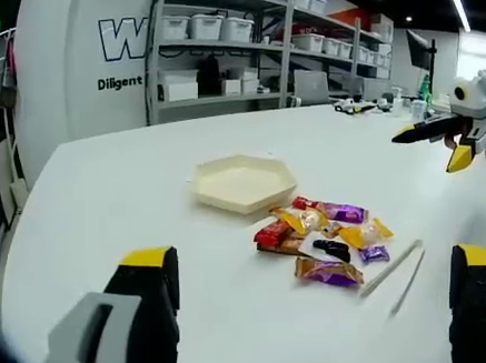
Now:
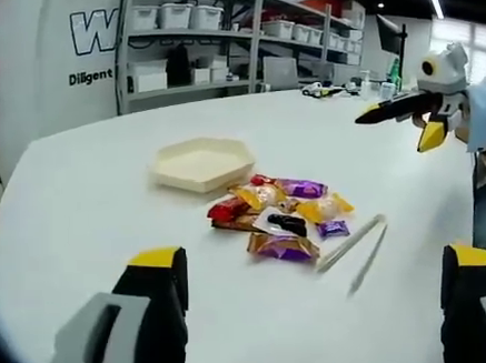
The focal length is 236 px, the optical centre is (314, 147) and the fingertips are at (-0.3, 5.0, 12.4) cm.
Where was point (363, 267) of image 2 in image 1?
[402, 292]
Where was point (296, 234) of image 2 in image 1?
[341, 260]
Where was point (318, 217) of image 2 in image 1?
[361, 242]
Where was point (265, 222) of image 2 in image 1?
[310, 247]
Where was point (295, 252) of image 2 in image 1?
[341, 278]
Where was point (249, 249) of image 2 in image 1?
[297, 274]
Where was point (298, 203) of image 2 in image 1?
[341, 228]
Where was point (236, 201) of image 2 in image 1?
[281, 226]
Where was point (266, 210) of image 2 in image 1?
[310, 235]
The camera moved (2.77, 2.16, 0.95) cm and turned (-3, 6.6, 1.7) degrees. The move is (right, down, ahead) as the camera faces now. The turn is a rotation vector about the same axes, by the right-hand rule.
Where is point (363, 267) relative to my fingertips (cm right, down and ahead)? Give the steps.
Same point in image 1: (402, 292)
Lens distortion: too large to triangulate
Depth ≈ 24.7 cm
Right of the camera ≈ 5.7 cm
Down from the camera ≈ 14.1 cm
From the fingertips = (right, down, depth) − fingertips = (5.7, 14.1, 24.7) − (-0.3, 5.0, 12.4) = (6.0, 9.1, 12.3) cm
Would closing now pinch that exact spot? no
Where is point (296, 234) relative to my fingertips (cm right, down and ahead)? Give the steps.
Same point in image 1: (341, 260)
Lens distortion: too large to triangulate
Depth ≈ 28.7 cm
Right of the camera ≈ -2.4 cm
Down from the camera ≈ 11.2 cm
From the fingertips = (right, down, depth) − fingertips = (-2.4, 11.2, 28.7) − (-0.3, 5.0, 12.4) = (-2.1, 6.2, 16.3) cm
Would closing now pinch that exact spot? no
